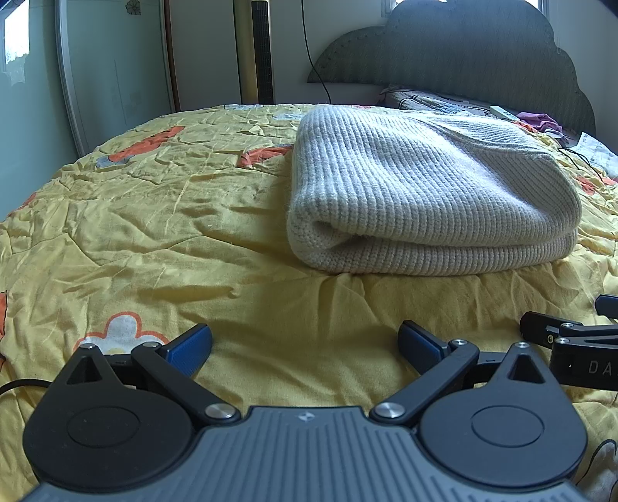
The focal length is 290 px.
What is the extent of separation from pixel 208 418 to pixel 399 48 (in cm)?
157.4

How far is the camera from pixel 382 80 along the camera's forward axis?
1.221m

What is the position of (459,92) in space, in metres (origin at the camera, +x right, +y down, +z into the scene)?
(0.840, -0.888, 1.219)

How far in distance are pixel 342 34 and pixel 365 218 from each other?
4.634ft

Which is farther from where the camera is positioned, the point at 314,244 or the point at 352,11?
the point at 352,11

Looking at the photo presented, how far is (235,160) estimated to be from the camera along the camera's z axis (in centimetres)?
33.7

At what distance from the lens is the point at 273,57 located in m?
1.140

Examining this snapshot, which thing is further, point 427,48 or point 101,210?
point 427,48

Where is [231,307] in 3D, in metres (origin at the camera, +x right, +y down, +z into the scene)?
(-0.041, 0.029, 0.158)

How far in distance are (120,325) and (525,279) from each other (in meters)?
0.279

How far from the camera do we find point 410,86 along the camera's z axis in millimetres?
1229

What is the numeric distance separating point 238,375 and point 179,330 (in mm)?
46

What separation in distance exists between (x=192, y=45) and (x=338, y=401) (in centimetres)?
165.4

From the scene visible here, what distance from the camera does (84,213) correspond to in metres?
0.246

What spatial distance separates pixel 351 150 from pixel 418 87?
1422mm

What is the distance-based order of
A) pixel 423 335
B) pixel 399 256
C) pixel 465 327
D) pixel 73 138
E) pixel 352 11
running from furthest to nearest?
pixel 352 11, pixel 73 138, pixel 399 256, pixel 465 327, pixel 423 335

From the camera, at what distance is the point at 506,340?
0.445 feet

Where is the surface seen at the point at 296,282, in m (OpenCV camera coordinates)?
(-0.005, 0.016, 0.173)

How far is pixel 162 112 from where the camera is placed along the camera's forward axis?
1218 millimetres

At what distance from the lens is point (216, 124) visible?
0.508 m

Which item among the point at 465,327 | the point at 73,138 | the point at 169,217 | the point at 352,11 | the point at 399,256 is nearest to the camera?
the point at 465,327

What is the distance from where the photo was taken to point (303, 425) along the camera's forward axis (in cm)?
5.5
